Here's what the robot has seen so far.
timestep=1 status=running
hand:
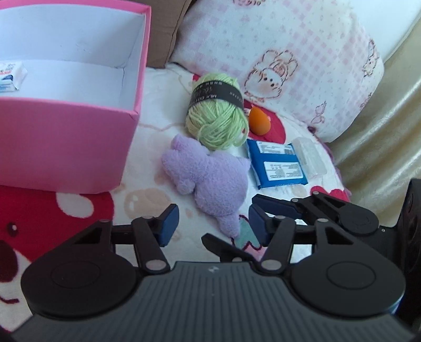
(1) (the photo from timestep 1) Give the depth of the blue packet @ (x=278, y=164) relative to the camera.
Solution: Approximately 298 mm
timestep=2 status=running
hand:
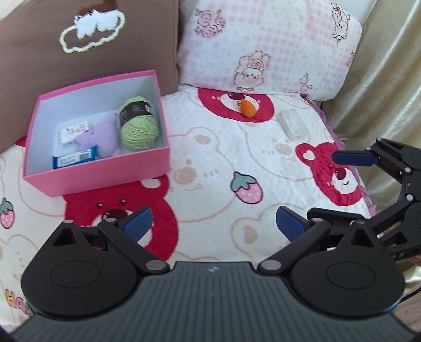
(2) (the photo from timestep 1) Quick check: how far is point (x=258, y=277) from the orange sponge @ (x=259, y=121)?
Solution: Approximately 308 mm
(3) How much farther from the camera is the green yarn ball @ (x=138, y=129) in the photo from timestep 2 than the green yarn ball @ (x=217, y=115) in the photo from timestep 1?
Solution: 124 mm
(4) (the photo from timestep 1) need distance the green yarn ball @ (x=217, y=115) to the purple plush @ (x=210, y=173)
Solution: Approximately 69 mm
